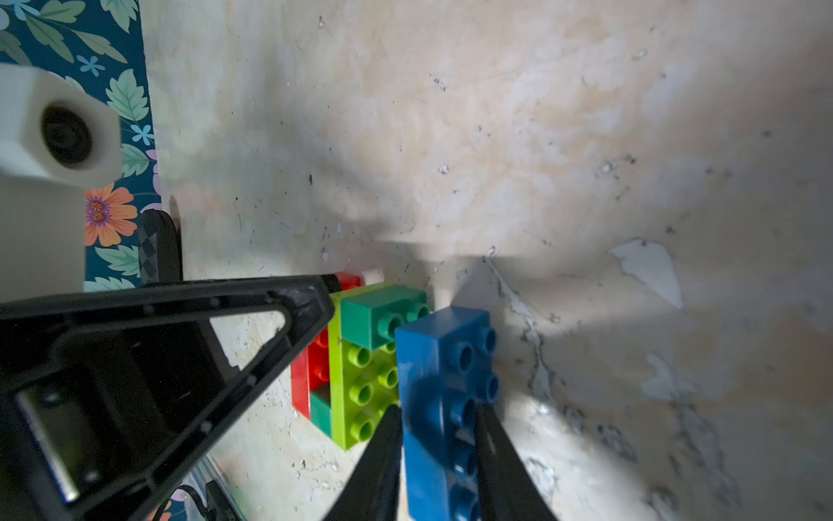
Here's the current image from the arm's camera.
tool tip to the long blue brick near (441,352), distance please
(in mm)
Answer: It measures 26 millimeters.
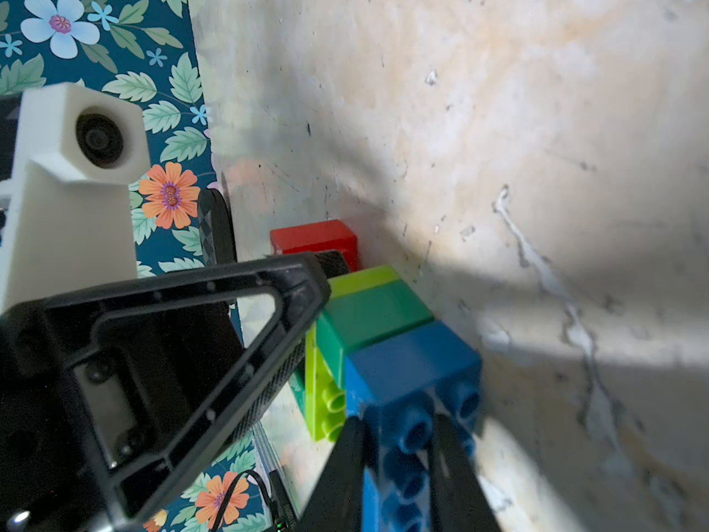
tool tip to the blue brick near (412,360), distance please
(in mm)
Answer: It measures 19 millimeters.
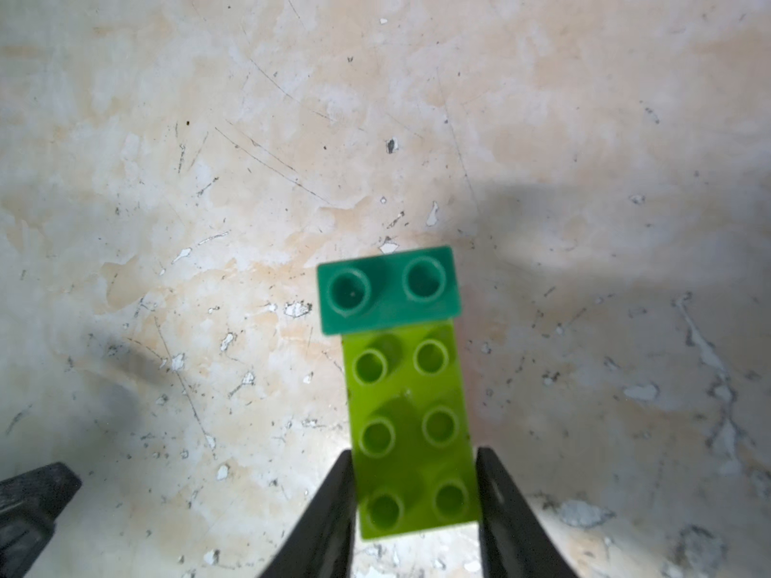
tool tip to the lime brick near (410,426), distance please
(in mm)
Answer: It measures 19 millimeters.
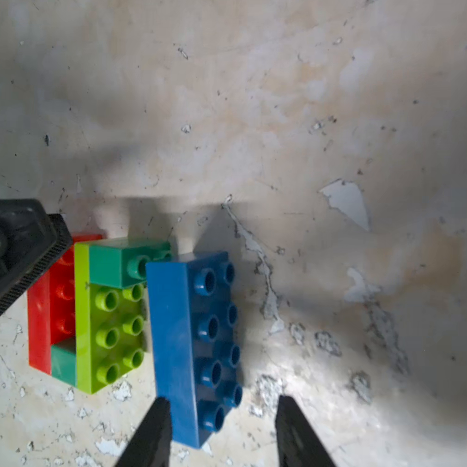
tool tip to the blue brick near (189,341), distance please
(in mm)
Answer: It measures 22 millimeters.
